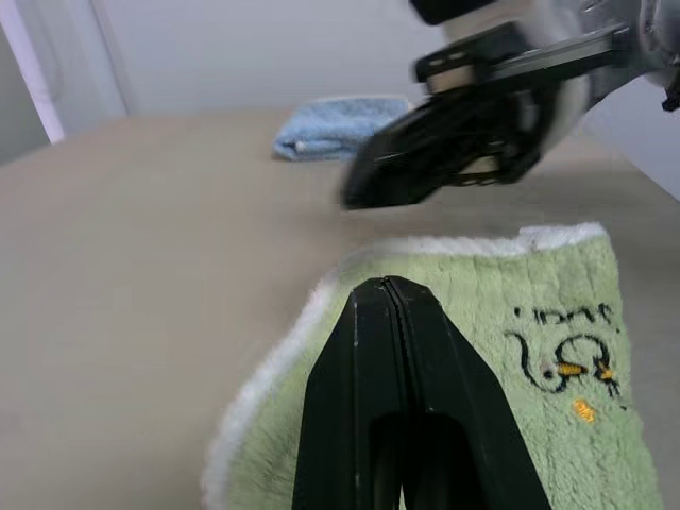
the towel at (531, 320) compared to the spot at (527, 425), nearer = the spot at (527, 425)
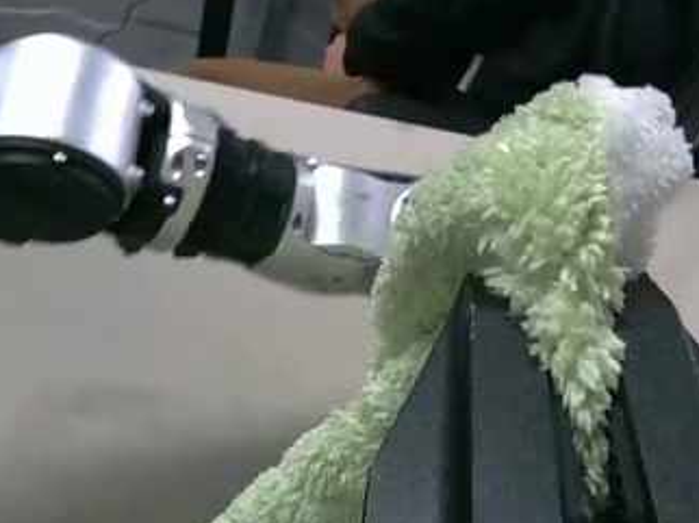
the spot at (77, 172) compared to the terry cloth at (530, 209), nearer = the terry cloth at (530, 209)
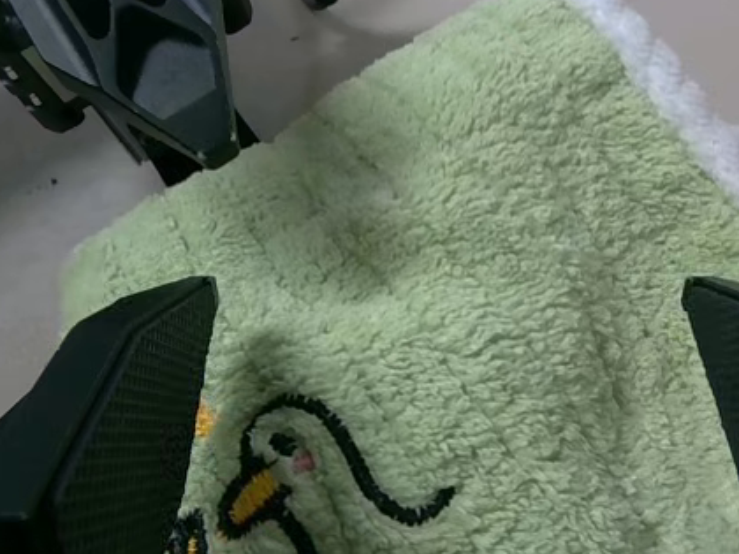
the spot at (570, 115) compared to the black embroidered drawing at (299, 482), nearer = the black embroidered drawing at (299, 482)
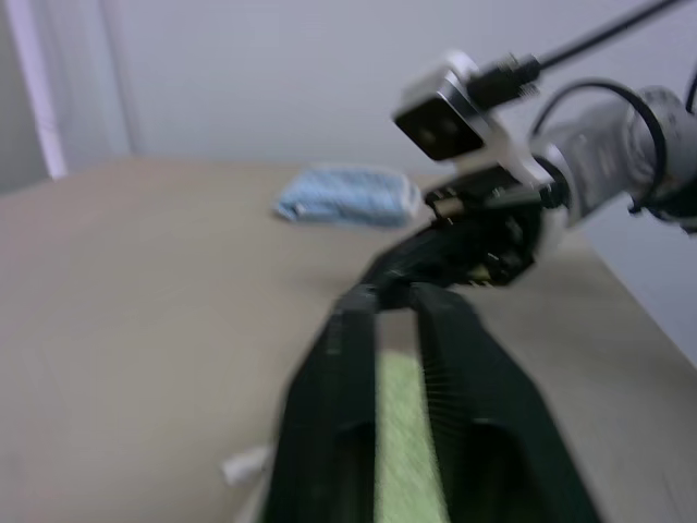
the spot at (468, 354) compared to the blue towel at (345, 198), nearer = the spot at (468, 354)
